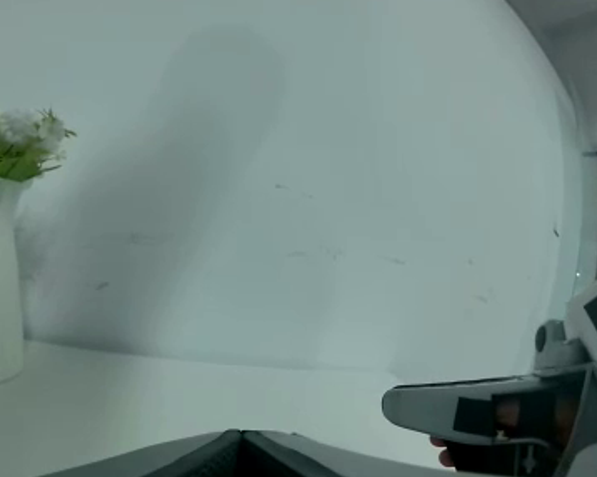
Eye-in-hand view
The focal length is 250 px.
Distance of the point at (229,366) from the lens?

Approximately 373 millimetres.

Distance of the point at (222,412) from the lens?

Approximately 246 millimetres.

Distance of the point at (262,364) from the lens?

Approximately 406 millimetres.

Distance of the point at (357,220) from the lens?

Approximately 494 millimetres.

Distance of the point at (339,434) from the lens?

Approximately 268 millimetres.

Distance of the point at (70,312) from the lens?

Approximately 279 millimetres.

